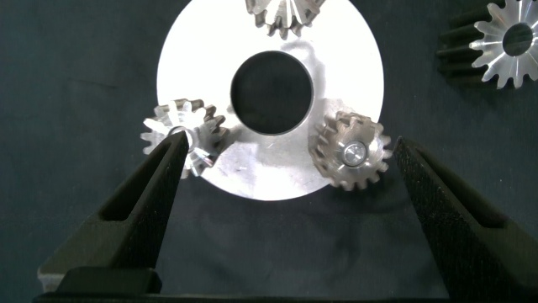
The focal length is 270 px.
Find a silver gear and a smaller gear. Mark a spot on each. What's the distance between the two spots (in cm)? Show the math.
Silver gear: pixel (183, 114), depth ≈ 13.1 cm
Smaller gear: pixel (287, 15), depth ≈ 13.8 cm
Offset in the image plane ≈ 7.2 cm
Depth offset = 13.8 - 13.1 = 0.7 cm
Total distance = √(offset in the image plane² + depth offset²) = √(7.2² + 0.7²) = 7.2 cm
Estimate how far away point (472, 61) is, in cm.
14.8
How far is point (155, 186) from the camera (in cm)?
9.1
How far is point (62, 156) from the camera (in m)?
0.18
